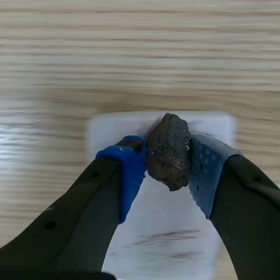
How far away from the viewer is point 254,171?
0.099 metres

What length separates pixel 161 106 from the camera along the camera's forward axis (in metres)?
0.122

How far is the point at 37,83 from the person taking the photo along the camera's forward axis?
12.0cm

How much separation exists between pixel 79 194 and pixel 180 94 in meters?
0.061

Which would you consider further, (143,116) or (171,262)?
(171,262)

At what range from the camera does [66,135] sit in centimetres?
13.0

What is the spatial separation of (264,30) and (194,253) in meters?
0.110

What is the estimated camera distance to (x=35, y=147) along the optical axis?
0.134m

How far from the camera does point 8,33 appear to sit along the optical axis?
0.365 feet

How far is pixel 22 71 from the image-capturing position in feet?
0.386

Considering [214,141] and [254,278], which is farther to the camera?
[214,141]

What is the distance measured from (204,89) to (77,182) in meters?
0.065

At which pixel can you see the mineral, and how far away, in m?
(167, 152), 0.125 m

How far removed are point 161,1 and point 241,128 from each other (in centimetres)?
6.4

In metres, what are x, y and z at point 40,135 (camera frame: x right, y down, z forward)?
(-0.048, -0.002, 0.131)

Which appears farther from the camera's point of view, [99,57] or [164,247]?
[164,247]

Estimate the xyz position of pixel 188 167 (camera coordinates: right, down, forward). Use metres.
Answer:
(0.023, 0.013, 0.130)

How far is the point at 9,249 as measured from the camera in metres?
0.066
